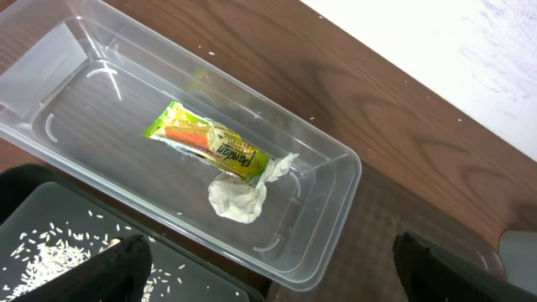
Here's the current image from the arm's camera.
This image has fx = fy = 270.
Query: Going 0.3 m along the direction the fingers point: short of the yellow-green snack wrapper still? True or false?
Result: False.
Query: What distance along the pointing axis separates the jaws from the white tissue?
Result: 0.163 m.
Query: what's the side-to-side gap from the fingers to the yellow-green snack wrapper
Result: 0.079 m to the left.
